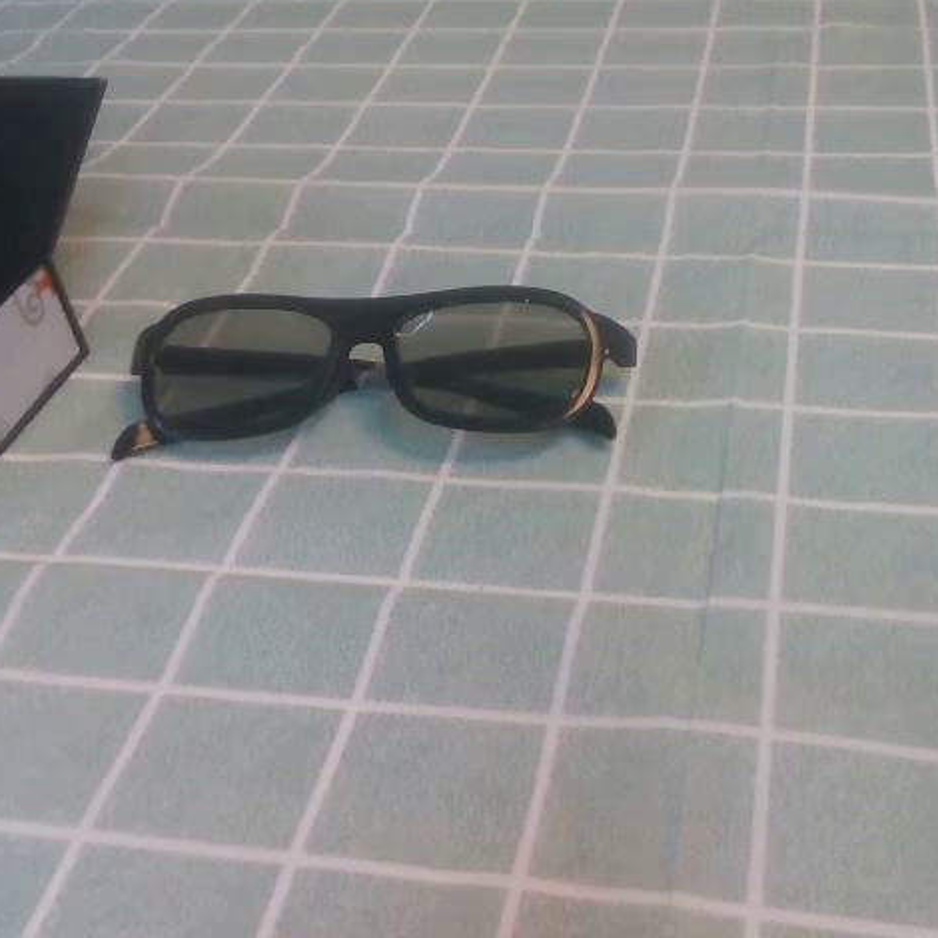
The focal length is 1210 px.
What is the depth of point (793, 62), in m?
0.552
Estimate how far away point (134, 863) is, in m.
0.264
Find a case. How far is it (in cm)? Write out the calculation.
Position in the image: (26, 218)
Opposite edges: (47, 76), (47, 402)
Apparent size = 402 - 76 = 326 px
True size: about 10.3 cm
Depth = focal length * true size / apparent size = 1210 * 10.3 / 326 = 38.2 cm
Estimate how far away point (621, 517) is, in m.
0.335
